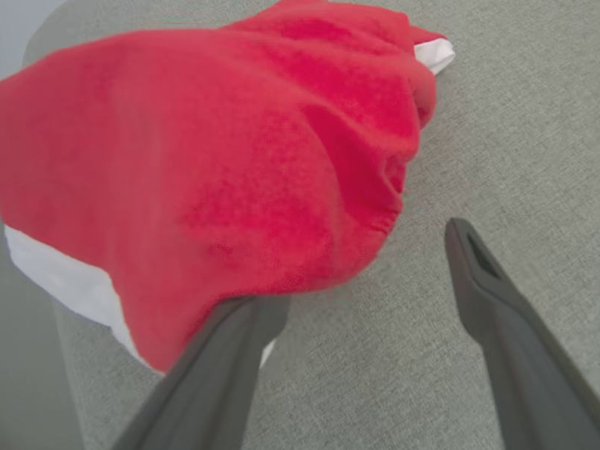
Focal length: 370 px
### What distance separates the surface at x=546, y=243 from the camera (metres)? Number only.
0.169

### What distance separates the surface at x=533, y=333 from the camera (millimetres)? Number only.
66

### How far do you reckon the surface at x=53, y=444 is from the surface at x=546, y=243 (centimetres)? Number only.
58.1

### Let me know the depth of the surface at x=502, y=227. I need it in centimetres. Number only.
17.5

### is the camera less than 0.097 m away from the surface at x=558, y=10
no

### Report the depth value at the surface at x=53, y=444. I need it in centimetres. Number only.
47.8

